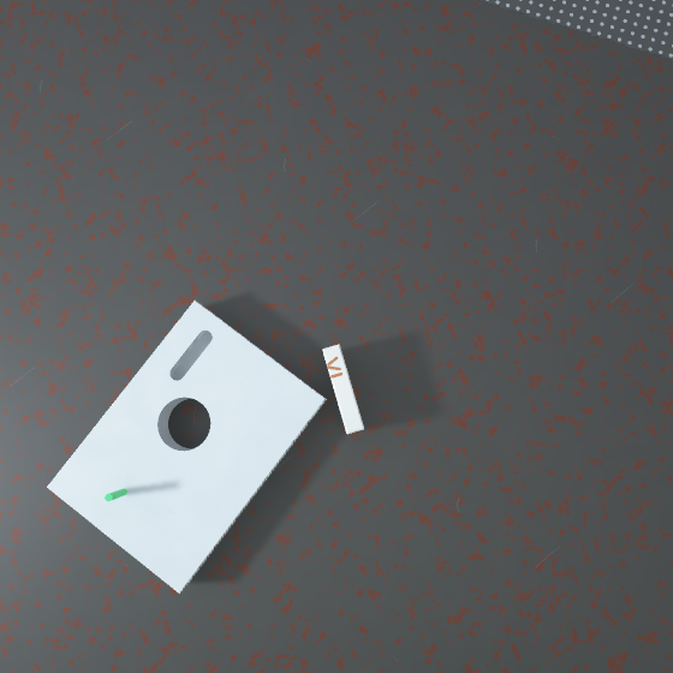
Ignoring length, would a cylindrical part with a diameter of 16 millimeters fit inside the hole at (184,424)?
Yes.

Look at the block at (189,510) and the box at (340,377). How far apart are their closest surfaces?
6 millimeters.

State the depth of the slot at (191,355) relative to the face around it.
8 millimeters.

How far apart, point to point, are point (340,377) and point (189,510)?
114 millimeters.

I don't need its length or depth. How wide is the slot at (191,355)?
9 millimeters.

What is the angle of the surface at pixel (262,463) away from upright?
90°.

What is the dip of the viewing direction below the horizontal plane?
83°.

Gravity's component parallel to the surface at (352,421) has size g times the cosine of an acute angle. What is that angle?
90°.

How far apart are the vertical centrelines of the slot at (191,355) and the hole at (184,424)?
40 millimeters.

